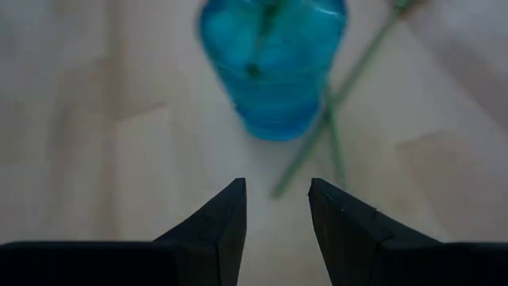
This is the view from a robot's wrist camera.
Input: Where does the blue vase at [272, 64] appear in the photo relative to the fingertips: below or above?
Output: Above
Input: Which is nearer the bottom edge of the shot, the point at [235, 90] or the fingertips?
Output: The fingertips
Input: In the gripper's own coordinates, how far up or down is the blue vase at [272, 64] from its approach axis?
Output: 5 centimeters up
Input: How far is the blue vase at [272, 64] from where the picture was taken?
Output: Around 11 centimeters
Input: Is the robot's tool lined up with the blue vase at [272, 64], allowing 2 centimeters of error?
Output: No
